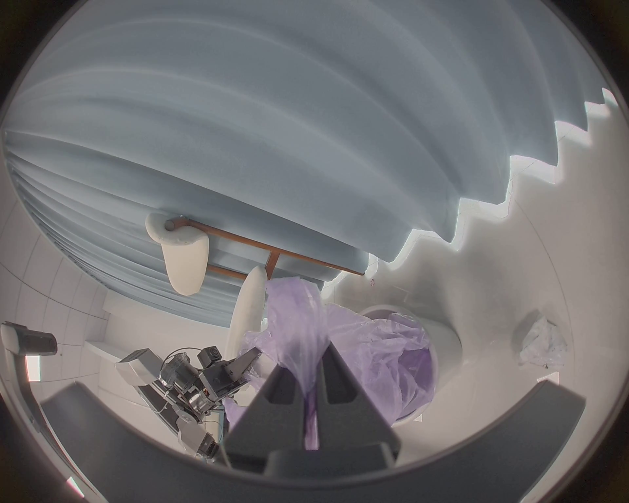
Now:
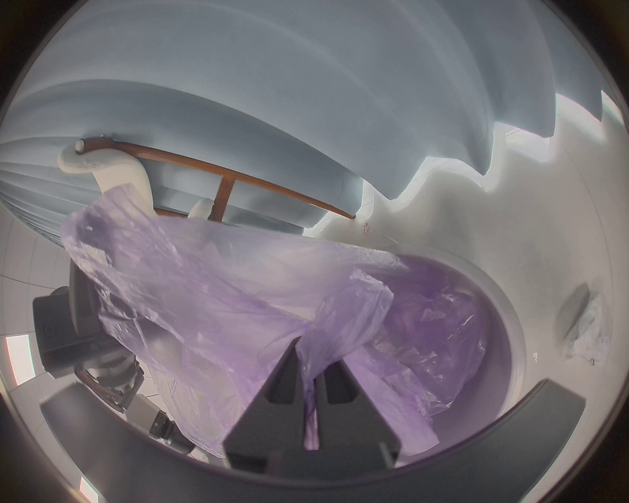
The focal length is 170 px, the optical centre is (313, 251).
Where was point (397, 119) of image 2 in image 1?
[387, 213]
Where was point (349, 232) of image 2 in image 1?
[359, 285]
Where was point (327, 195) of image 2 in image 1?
[343, 261]
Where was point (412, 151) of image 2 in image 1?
[400, 230]
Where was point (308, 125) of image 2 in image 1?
[331, 227]
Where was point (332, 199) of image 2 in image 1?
[346, 264]
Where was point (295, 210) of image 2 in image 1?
[318, 270]
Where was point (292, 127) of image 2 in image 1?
[321, 229]
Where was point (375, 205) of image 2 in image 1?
[379, 265]
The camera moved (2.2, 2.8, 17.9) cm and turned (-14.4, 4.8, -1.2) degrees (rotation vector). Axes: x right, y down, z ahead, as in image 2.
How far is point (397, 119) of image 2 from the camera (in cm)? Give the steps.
Match in image 1: (387, 213)
Lens distortion: too large to triangulate
Estimated depth: about 24.0 cm
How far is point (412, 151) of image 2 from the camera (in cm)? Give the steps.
Match in image 1: (400, 230)
Lens distortion: too large to triangulate
Estimated depth: about 29.0 cm
